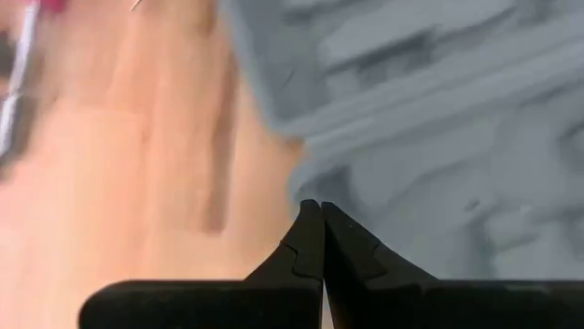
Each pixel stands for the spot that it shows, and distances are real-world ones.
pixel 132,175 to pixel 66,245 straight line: 5.2 centimetres
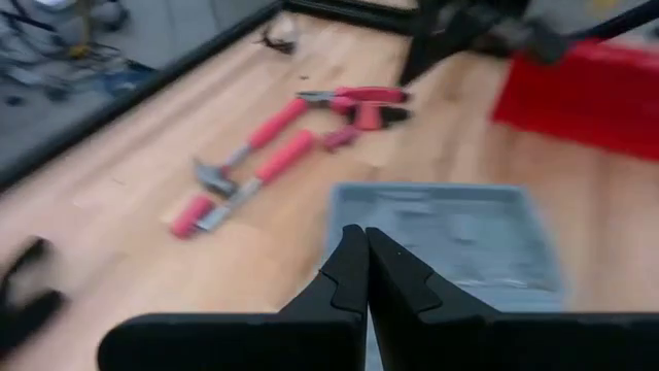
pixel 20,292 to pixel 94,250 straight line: 6.4 centimetres
